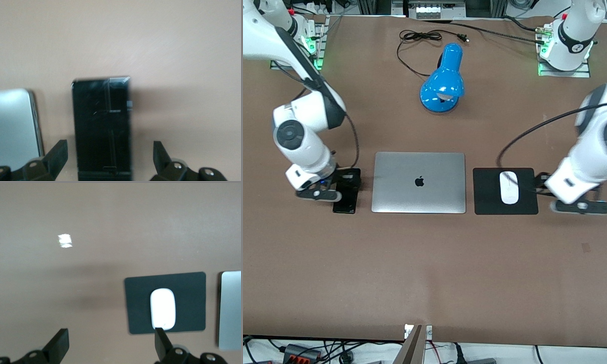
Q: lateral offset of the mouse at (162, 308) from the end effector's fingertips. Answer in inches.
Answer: 4.5 inches right
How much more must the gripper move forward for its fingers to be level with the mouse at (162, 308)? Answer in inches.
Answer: 8.1 inches
